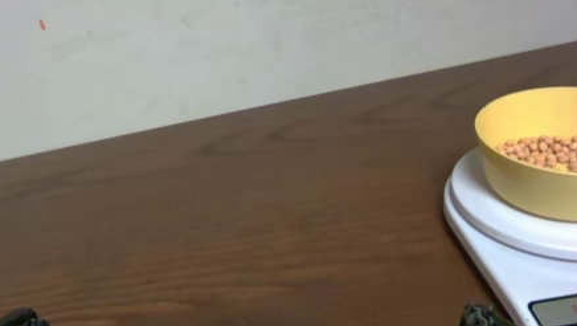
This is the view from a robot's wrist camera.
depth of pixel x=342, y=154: 47.0 centimeters
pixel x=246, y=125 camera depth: 56.5 centimeters
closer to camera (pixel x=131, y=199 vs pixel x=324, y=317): Pixel x=324, y=317
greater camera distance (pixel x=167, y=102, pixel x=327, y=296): Pixel x=167, y=102
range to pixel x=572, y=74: 56.4 centimeters
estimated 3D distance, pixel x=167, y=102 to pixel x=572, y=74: 52.0 centimeters
